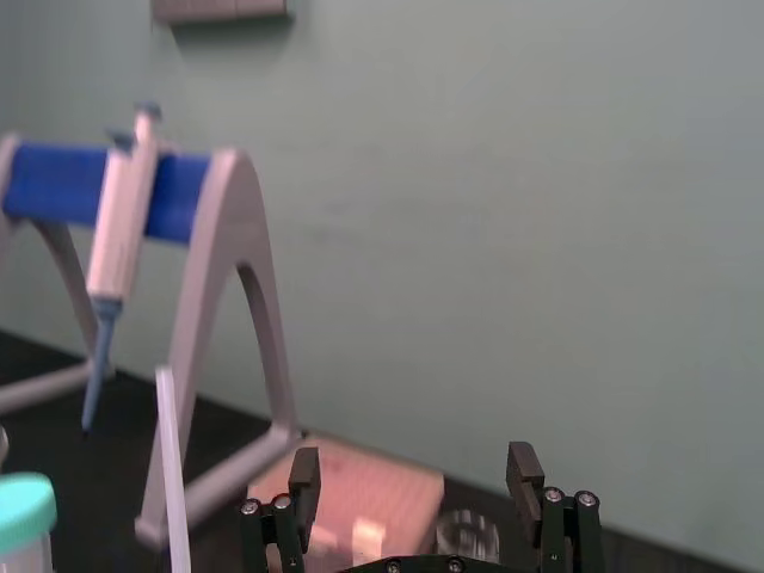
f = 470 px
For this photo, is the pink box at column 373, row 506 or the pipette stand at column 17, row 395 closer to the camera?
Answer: The pink box.
